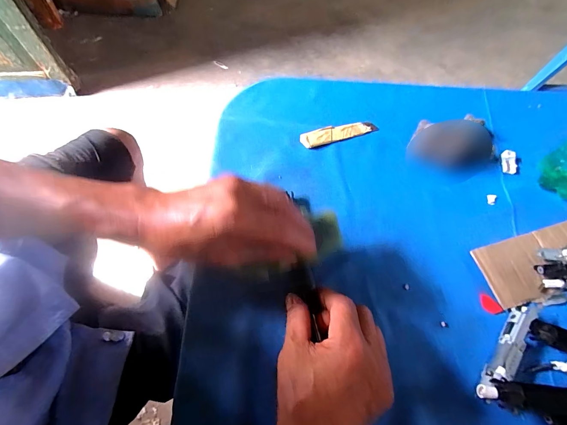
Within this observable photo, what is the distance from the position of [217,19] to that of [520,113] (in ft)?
5.026

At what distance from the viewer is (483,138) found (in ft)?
1.296

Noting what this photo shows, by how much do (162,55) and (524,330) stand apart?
5.078 feet

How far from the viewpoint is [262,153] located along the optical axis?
1.299 feet

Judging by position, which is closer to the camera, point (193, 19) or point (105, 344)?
point (105, 344)

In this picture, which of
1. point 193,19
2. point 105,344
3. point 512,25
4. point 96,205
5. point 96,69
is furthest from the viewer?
point 512,25

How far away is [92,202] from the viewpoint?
247 millimetres

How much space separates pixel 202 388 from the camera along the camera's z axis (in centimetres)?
28.7

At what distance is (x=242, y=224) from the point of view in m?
0.220

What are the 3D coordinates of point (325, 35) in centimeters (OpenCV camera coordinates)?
(21.2, -88.6, 150.5)

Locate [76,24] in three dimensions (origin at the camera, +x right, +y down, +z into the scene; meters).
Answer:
(-0.991, -0.904, 1.445)

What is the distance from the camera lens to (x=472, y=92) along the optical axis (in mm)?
445

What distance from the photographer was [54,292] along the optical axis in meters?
0.368

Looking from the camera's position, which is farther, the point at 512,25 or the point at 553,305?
the point at 512,25

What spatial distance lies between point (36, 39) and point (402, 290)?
4.535ft

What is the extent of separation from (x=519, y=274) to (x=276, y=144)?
0.319 metres

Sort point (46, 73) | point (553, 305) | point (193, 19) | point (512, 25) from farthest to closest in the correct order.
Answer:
point (512, 25)
point (193, 19)
point (46, 73)
point (553, 305)

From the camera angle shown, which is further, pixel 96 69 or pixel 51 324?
pixel 96 69

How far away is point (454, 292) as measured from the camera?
0.320 meters

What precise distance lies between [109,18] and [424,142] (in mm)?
1709

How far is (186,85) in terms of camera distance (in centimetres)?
128.2

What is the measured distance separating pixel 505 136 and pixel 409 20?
1.379 metres

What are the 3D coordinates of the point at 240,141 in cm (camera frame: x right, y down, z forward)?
(-5.7, -9.5, 40.1)
